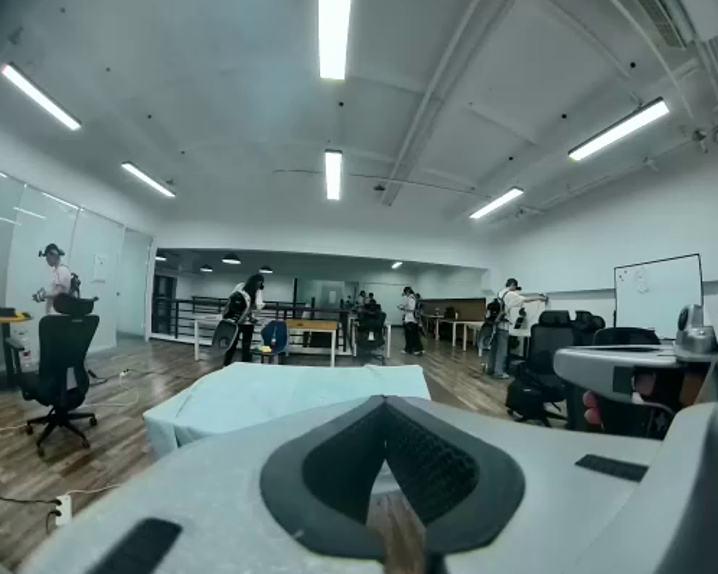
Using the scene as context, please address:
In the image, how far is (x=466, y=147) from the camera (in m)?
2.619

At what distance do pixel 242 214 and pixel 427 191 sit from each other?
3898 millimetres

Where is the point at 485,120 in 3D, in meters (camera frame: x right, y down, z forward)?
(1.519, -2.106, 2.057)

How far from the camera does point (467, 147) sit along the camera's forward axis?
2614mm

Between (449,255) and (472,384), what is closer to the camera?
(472,384)

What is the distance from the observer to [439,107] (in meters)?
2.048

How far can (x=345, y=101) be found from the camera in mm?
2263

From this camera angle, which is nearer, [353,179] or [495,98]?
[495,98]

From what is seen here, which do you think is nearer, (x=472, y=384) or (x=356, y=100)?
(x=356, y=100)

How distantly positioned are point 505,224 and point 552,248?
141.7cm

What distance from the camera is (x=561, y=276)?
9.825ft

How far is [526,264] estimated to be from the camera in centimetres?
378.0

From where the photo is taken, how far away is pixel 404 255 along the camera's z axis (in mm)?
4702

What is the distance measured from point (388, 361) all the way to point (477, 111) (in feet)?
14.127

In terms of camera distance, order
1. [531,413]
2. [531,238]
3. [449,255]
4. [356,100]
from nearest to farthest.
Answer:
[531,413]
[356,100]
[531,238]
[449,255]

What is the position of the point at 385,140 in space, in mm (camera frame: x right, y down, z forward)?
(360, -2206, 2903)

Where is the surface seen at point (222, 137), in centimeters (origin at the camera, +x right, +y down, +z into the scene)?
(-226.1, -240.5, 288.4)

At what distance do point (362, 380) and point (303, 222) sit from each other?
4.049 metres

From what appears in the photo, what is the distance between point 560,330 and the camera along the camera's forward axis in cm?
167.2

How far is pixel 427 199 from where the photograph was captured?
4351mm

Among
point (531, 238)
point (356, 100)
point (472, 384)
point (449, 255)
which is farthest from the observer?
point (449, 255)

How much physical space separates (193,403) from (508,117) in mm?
3675

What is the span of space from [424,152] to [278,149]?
7.805 feet
